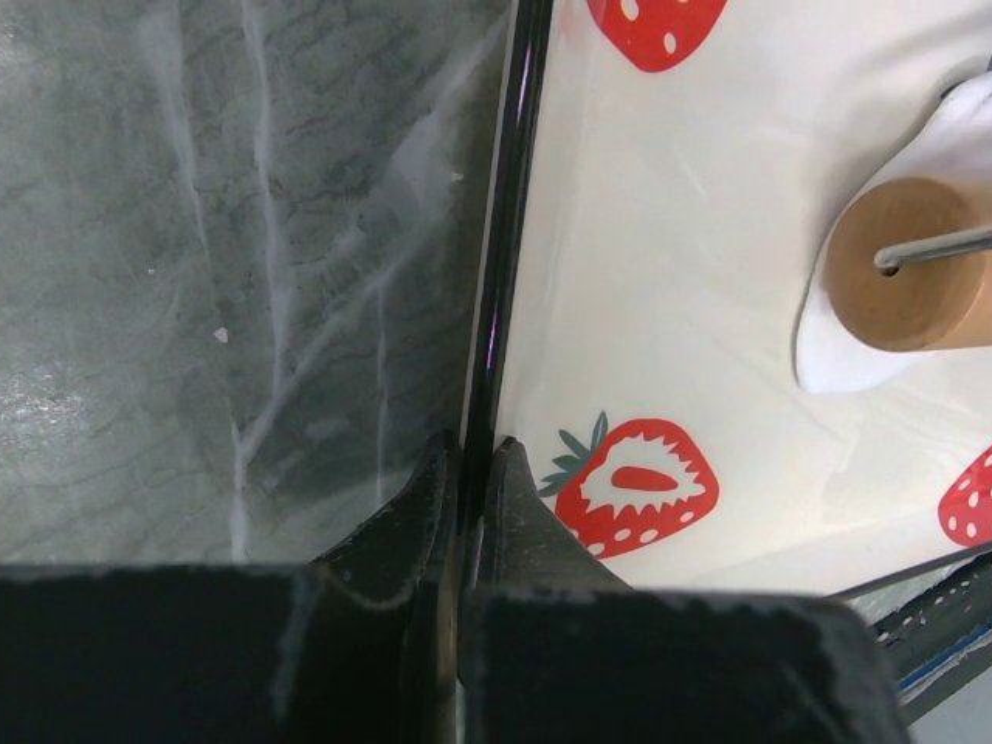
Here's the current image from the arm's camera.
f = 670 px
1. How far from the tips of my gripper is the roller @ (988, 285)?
roughly 11.7 centimetres
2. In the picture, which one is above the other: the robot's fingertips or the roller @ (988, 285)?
the roller @ (988, 285)
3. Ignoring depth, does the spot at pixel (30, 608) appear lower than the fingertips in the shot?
yes
